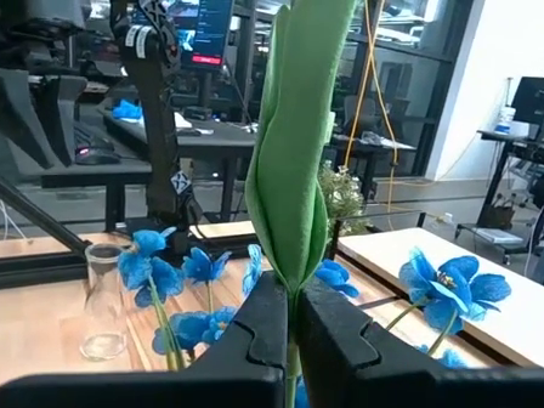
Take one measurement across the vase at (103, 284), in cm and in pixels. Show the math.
Real span ≈ 15.4 cm
Edge pixels: (103, 244), (103, 360)
Span in the image = 360 − 244 = 116 px
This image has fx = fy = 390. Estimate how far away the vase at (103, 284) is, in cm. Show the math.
Distance from the camera = focal length × real span ÷ span in the image = 390 × 15.4 ÷ 116 = 51.8 cm
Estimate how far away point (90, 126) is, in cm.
135.7
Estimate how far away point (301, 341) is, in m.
0.090
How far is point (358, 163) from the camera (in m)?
3.535
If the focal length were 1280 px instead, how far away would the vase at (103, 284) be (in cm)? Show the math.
Distance from the camera = focal length × real span ÷ span in the image = 1280 × 15.4 ÷ 116 = 169.9 cm
